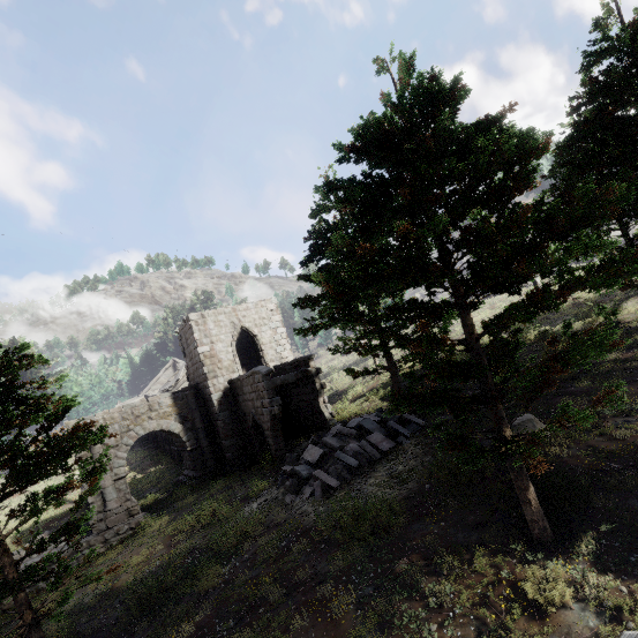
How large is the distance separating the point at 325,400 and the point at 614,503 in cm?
1456

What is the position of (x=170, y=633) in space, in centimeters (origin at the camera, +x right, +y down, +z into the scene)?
(-363, 770, 870)

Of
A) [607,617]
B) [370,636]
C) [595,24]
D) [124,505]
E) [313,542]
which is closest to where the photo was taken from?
[607,617]

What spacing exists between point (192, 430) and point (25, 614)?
14452 millimetres

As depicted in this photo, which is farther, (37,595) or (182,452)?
(182,452)

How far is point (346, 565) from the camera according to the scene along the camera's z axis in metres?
8.15

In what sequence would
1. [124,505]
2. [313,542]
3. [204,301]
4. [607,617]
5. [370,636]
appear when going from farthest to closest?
[204,301] → [124,505] → [313,542] → [370,636] → [607,617]

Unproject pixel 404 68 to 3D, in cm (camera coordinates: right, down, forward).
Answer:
(172, -499, 763)

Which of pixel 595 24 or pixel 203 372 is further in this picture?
pixel 203 372

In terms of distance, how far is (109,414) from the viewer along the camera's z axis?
21230 millimetres

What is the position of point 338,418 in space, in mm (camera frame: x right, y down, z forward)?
(1124, 5694, 20750)

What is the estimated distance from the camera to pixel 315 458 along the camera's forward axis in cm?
1449

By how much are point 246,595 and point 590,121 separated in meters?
17.0

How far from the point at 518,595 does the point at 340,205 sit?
7431mm

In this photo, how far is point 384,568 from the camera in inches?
298

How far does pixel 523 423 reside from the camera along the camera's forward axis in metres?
10.3

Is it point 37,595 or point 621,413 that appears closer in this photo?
point 621,413

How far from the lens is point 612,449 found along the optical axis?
8.73 meters

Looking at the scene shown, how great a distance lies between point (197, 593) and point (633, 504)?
10745 millimetres

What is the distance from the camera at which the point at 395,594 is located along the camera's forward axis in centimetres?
672

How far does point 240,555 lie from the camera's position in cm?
1114

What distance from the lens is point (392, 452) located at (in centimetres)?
1312

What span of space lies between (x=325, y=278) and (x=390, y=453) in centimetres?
823
